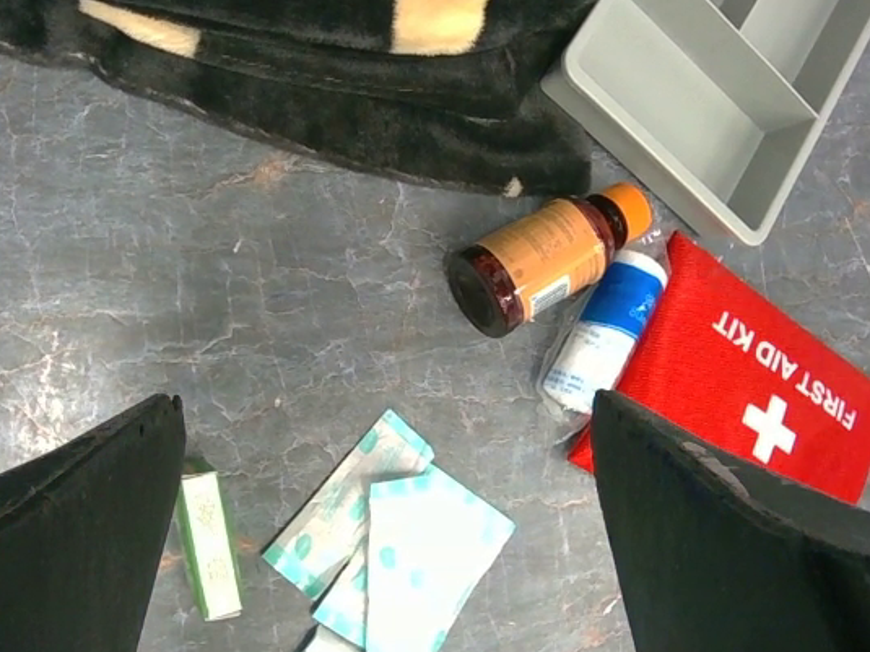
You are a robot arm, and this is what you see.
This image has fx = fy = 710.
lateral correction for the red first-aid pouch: Right 18.3 cm.
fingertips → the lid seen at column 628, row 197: 23.3 cm.
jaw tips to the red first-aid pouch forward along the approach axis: 13.1 cm.
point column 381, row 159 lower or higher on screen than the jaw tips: Higher.
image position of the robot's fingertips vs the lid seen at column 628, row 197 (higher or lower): Lower.
